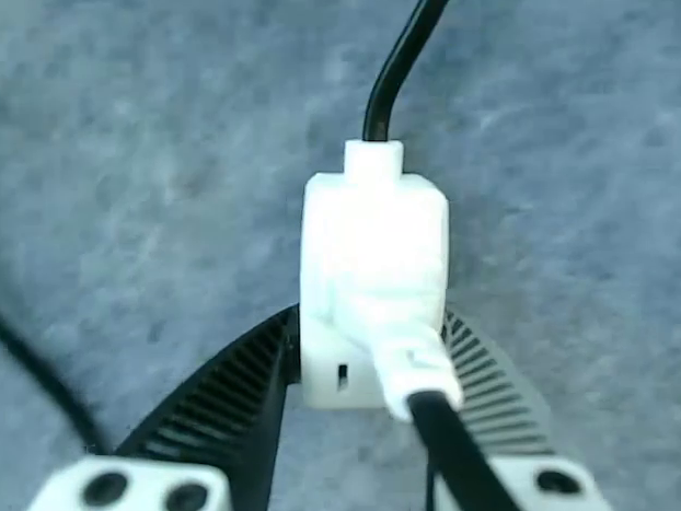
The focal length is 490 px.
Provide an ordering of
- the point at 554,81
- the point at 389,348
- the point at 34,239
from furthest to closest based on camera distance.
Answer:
the point at 34,239, the point at 554,81, the point at 389,348

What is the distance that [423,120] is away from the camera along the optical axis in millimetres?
123

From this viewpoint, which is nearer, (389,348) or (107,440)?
(389,348)

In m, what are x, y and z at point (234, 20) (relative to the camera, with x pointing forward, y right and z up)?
(0.122, -0.026, 0.058)

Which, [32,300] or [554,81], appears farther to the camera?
[32,300]

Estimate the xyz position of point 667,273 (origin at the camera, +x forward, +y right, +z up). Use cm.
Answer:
(12.5, 8.3, -0.4)

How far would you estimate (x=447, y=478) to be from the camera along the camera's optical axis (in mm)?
69

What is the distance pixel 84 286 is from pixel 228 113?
69 millimetres

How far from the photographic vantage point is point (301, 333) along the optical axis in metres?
0.112

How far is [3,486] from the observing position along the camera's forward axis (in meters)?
0.178

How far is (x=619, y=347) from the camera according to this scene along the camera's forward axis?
0.132m

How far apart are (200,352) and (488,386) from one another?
3.53 inches

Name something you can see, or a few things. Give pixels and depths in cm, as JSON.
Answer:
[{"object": "white rectangular outlet block", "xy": [373, 255], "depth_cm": 10.3}, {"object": "white plug", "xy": [412, 374], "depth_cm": 8.3}]

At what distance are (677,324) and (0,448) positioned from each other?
0.216 metres

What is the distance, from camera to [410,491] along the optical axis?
15.3cm

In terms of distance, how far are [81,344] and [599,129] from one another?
6.21 inches

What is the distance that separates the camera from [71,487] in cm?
7.2

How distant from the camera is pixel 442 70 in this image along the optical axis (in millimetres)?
120
